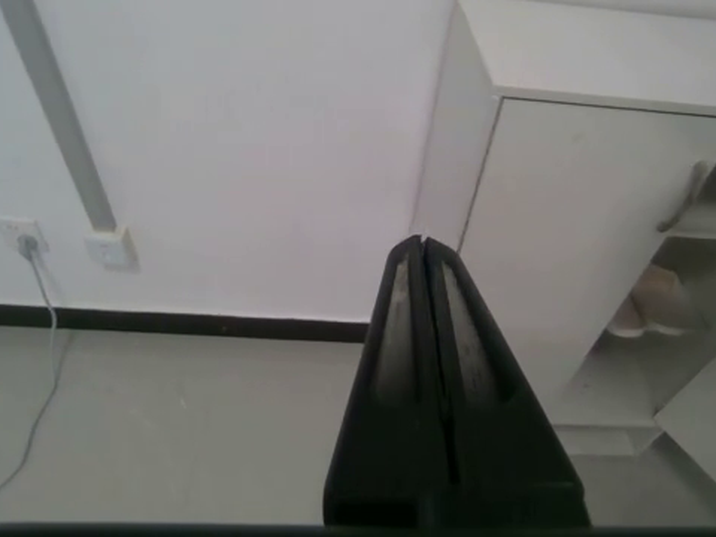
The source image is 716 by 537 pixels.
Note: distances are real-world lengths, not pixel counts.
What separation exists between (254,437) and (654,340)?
2.699 feet

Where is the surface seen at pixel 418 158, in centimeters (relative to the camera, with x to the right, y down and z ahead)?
(9.9, -18.1, 80.2)

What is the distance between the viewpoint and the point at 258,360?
1.102 m

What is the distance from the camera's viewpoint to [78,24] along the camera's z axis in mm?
672

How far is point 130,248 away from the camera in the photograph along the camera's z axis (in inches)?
37.19

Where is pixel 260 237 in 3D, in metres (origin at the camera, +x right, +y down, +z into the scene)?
(-0.183, -0.058, 0.933)

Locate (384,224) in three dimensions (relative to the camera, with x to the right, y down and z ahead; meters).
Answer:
(0.048, -0.082, 0.901)

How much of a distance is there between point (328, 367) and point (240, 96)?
61.1cm

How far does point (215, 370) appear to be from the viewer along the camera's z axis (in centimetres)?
108.0

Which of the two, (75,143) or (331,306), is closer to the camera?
(75,143)

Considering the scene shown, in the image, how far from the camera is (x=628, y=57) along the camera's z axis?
490mm

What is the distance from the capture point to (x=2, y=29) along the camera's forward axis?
0.681m

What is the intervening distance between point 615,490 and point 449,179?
778 mm

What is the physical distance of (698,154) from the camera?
0.469 metres

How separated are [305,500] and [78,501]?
401mm

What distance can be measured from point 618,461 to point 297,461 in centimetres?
67.1

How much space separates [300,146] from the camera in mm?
792

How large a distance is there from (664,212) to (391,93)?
40.5 cm

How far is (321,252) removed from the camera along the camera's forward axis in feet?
3.143
